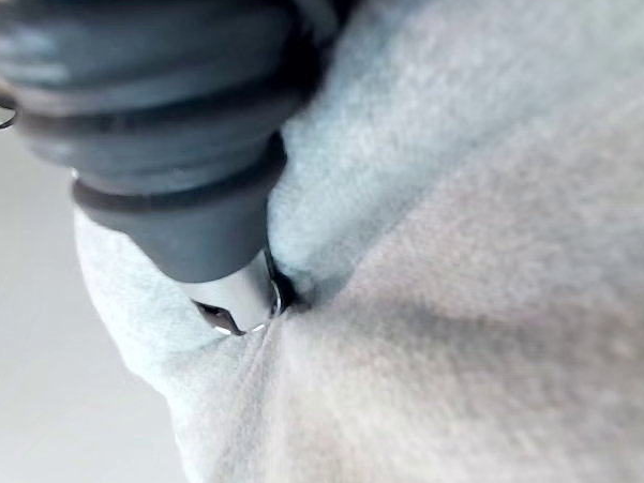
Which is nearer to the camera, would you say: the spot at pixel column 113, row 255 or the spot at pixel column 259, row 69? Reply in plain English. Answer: The spot at pixel column 259, row 69, I think.
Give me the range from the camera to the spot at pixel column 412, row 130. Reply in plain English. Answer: 6.8 centimeters.
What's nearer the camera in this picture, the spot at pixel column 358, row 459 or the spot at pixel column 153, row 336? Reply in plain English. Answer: Pretty sure it's the spot at pixel column 358, row 459.
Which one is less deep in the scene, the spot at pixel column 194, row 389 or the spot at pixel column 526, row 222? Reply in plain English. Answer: The spot at pixel column 526, row 222 sits closer.
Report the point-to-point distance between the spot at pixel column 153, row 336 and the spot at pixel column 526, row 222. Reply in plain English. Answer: roughly 12.1 centimeters
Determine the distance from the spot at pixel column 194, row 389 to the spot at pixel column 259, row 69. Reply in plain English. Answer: Looks like 11.3 centimeters.
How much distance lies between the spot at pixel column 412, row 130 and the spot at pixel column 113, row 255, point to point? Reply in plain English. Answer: They're about 9.2 centimeters apart.
